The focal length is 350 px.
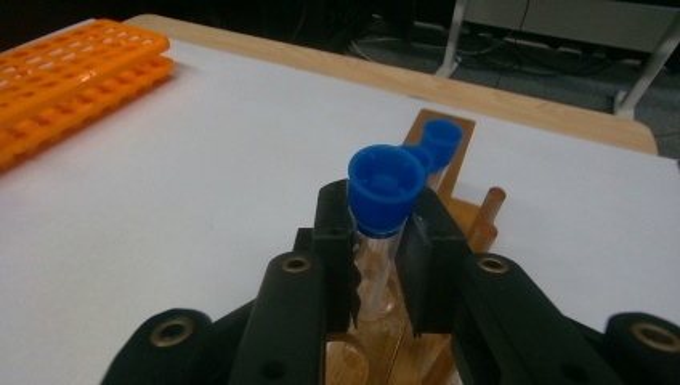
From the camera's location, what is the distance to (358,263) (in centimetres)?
9.4

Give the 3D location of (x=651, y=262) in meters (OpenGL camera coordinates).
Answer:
(0.217, -0.049, -0.240)

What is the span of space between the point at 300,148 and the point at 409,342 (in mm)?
201

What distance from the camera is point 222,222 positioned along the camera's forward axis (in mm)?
270

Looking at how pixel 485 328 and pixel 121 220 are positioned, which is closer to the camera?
pixel 485 328

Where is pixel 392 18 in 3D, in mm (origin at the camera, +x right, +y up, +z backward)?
(266, 874, -1749)

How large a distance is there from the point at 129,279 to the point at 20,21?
44.49 inches

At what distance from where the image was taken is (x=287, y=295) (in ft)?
0.199

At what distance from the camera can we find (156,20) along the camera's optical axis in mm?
613

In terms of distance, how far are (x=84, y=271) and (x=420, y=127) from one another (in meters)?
0.247

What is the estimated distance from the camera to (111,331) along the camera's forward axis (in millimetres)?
212

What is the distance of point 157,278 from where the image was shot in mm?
236

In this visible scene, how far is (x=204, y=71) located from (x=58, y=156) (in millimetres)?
189

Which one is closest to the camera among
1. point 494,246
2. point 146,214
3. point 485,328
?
point 485,328

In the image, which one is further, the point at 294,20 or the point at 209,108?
the point at 294,20

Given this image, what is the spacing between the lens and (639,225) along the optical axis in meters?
0.262

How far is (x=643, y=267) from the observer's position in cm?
23.7
